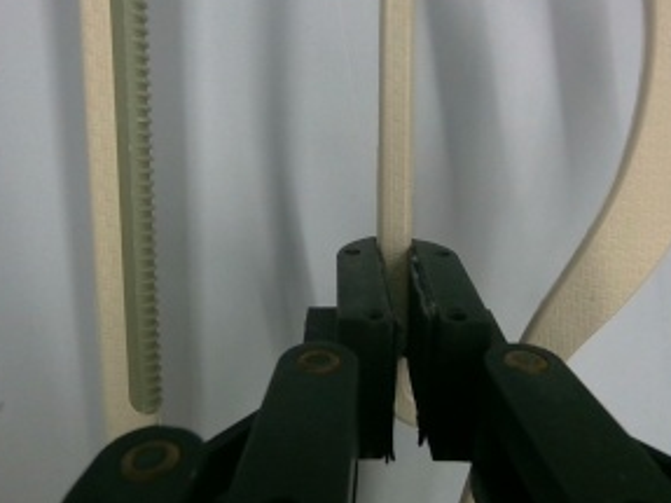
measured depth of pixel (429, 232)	0.141 meters.
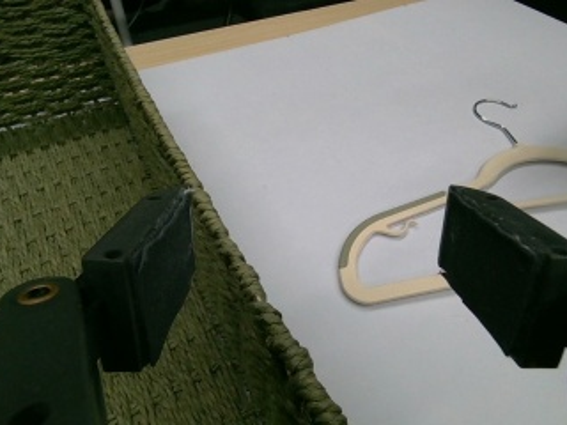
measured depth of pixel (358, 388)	0.220 meters.
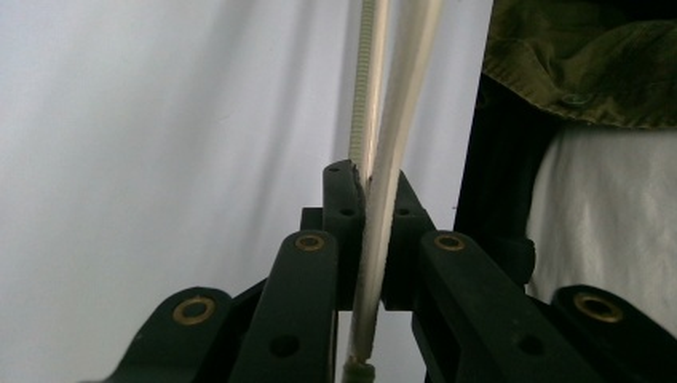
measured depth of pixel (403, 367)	0.149 meters.
